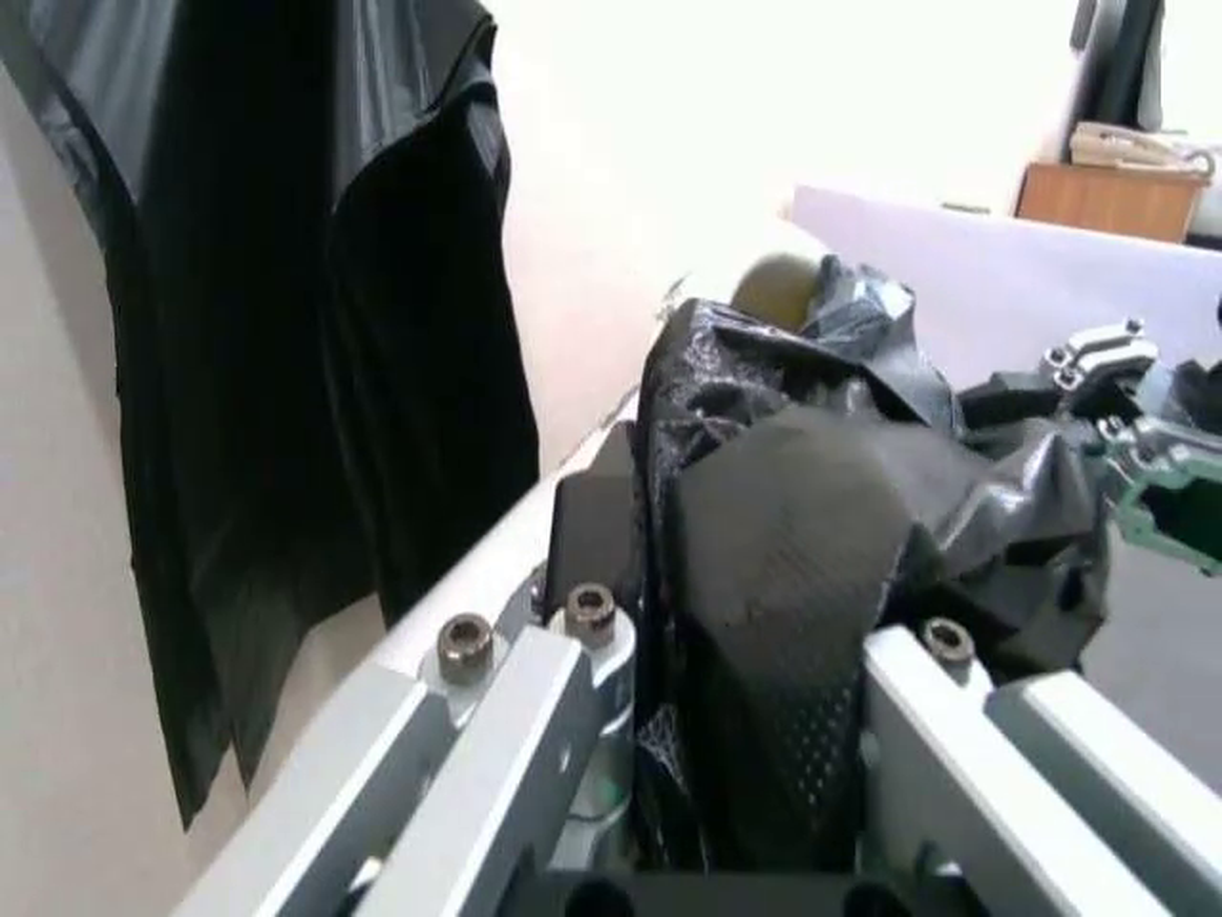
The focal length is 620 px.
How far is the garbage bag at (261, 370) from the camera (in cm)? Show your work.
Actual span ≈ 17.9 cm
Opposite edges: (121, 404), (511, 311)
Span in pixels = √((511 − 121)² + (404 − 311)²) = 401 px
Distance from the camera = focal length × actual span / span in pixels = 620 × 17.9 / 401 = 27.7 cm
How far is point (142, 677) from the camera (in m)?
0.346
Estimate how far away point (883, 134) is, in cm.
89.2
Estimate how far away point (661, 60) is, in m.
0.531
